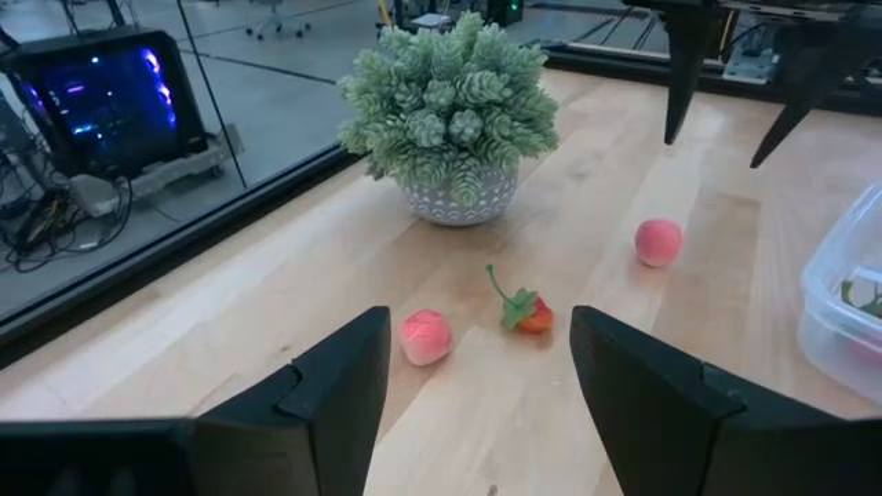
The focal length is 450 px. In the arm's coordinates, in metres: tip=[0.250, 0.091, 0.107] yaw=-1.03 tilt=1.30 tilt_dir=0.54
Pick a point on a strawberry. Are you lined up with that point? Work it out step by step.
Strawberry: at (528, 316)
Spot straight below the gripper: below the image
Gap right in the image ≈ 0.036 m
Gap up in the image ≈ 0.109 m
Image right, in the arm's axes = (cos(yaw), sin(yaw)) = (cos(-1.03), sin(-1.03)) = (0.515, -0.857)
Image up, in the arm's axes = (-sin(yaw), cos(yaw)) = (0.857, 0.515)
Move = gap right · image right + gap up · image up = 0.036 · (0.515, -0.857) + 0.109 · (0.857, 0.515) = (0.112, 0.025) m
Goal = tip + move = (0.250, 0.091) + (0.112, 0.025) = (0.362, 0.116) m
Distance to move = √(0.112² + 0.025²) = 0.115 m
Lined up (within 0.02 m)? 0.115 ≥ 0.02, so no
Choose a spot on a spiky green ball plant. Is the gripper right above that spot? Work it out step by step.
Spiky green ball plant: at (445, 95)
Spot straight below the gripper: below the image
Gap right in the image ≈ -0.011 m
Gap up in the image ≈ 0.193 m
Image right, in the arm's axes = (cos(yaw), sin(yaw)) = (cos(-1.03), sin(-1.03)) = (0.515, -0.857)
Image up, in the arm's axes = (-sin(yaw), cos(yaw)) = (0.857, 0.515)
Move = gap right · image right + gap up · image up = -0.011 · (0.515, -0.857) + 0.193 · (0.857, 0.515) = (0.160, 0.109) m
Goal = tip + move = (0.250, 0.091) + (0.160, 0.109) = (0.410, 0.200) m
Distance to move = √(0.160² + 0.109²) = 0.194 m
Lined up (within 0.02 m)? 0.194 ≥ 0.02, so no
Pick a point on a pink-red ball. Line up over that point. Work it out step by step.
Pink-red ball: at (659, 233)
Spot straight below the gripper: below the image
Gap right in the image ≈ 0.133 m
Gap up in the image ≈ 0.173 m
Image right, in the arm's axes = (cos(yaw), sin(yaw)) = (cos(-1.03), sin(-1.03)) = (0.515, -0.857)
Image up, in the arm's axes = (-sin(yaw), cos(yaw)) = (0.857, 0.515)
Move = gap right · image right + gap up · image up = 0.133 · (0.515, -0.857) + 0.173 · (0.857, 0.515) = (0.217, -0.025) m
Goal = tip + move = (0.250, 0.091) + (0.217, -0.025) = (0.467, 0.066) m
Distance to move = √(0.217² + (-0.025)²) = 0.218 m
Lined up to begin with (within 0.02 m)? 0.218 ≥ 0.02, so no
